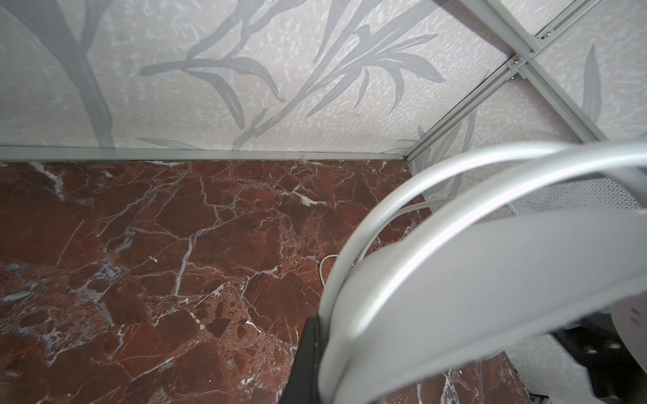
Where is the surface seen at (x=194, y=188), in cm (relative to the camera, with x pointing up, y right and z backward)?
(2.1, -22.1, -39.4)

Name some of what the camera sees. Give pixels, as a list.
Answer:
- wide grey-white band (490, 273)

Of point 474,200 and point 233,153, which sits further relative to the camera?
point 233,153

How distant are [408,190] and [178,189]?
414mm

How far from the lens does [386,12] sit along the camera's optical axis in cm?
35.9

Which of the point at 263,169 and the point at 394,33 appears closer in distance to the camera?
the point at 394,33

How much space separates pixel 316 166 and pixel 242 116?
20.2 cm

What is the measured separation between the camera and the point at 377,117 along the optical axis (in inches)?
23.18

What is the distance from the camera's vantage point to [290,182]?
50.1cm

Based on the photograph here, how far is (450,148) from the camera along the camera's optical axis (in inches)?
28.64

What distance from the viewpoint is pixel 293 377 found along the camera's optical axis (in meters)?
0.064

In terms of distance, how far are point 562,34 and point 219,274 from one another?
0.841m

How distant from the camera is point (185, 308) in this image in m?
0.314

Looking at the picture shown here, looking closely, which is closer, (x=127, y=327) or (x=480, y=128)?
(x=127, y=327)

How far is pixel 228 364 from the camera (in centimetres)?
31.0

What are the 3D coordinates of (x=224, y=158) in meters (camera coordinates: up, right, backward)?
(0.082, -0.198, -0.462)

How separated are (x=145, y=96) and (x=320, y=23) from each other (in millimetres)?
276

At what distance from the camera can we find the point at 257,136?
0.485 meters
